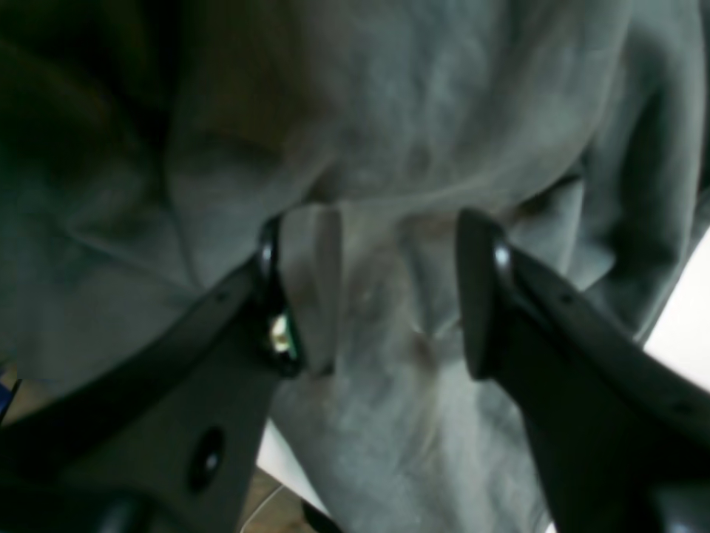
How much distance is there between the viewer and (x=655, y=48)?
15.7 cm

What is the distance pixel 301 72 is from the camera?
0.503 feet

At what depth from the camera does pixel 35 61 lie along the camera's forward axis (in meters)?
0.151

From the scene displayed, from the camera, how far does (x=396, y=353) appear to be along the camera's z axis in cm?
19.3

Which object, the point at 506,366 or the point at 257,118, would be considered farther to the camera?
the point at 257,118

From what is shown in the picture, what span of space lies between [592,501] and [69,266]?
183 mm

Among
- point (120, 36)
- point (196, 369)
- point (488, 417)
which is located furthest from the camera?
point (488, 417)

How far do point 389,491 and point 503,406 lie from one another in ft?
0.243

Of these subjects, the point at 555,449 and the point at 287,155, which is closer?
the point at 555,449

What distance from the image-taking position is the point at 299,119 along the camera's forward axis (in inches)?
6.21

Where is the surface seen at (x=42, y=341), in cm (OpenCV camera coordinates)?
(-12.1, 2.9, 17.0)

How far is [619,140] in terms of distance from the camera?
169 mm

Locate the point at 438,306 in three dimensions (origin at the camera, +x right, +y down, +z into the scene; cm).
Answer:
(3.9, 1.9, 18.4)

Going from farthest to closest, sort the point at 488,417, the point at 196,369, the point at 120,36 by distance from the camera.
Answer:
the point at 488,417 > the point at 120,36 > the point at 196,369

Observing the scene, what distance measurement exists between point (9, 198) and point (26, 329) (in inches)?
1.98

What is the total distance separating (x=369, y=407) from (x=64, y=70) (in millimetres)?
181

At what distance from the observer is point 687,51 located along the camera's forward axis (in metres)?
0.157

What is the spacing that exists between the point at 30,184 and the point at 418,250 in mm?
146

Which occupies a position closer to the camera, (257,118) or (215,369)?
(215,369)

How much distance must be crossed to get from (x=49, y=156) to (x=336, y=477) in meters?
0.181

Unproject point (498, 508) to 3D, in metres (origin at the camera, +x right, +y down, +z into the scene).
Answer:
(0.081, 0.137, 0.221)

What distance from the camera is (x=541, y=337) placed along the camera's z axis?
0.072 metres

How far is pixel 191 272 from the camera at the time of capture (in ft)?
0.541
